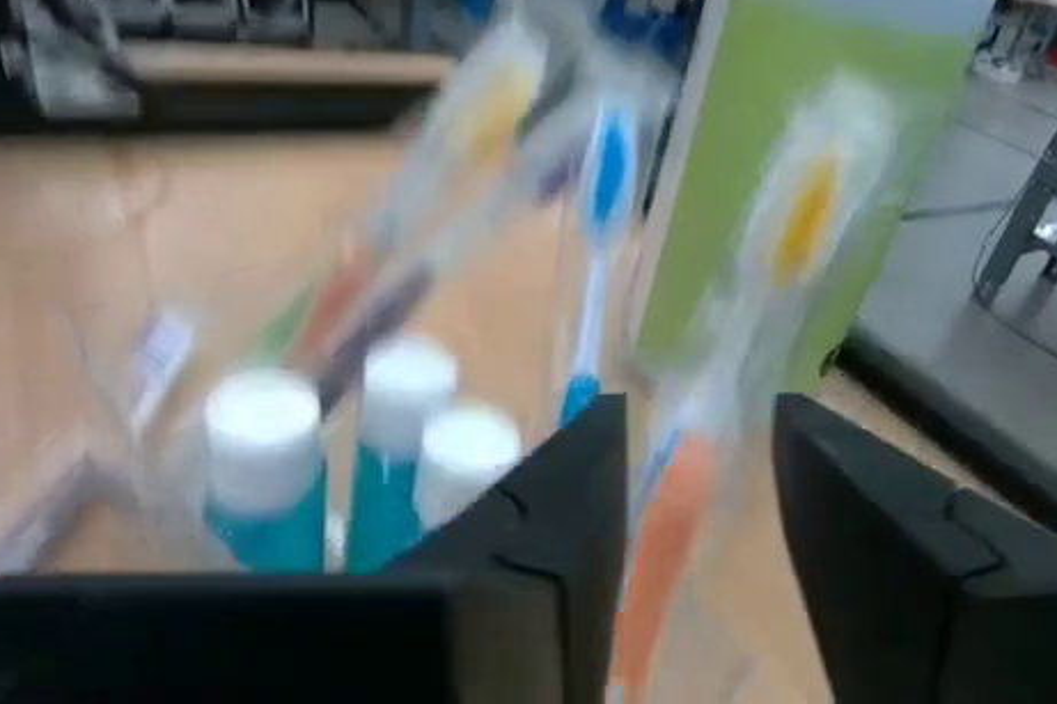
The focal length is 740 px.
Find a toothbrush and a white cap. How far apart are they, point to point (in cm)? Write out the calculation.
Toothbrush: pixel (606, 196), depth: about 17.5 cm
White cap: pixel (264, 416), depth: about 15.9 cm
Difference in the image plane: about 8.8 cm
Depth difference = 17.5 - 15.9 = 1.6 cm
Total distance = sqrt(difference in the image plane^2 + depth difference^2) = sqrt(8.8^2 + 1.6^2) = 8.9 cm
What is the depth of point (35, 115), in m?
0.418
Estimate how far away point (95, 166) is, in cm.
41.3
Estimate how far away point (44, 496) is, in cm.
23.4
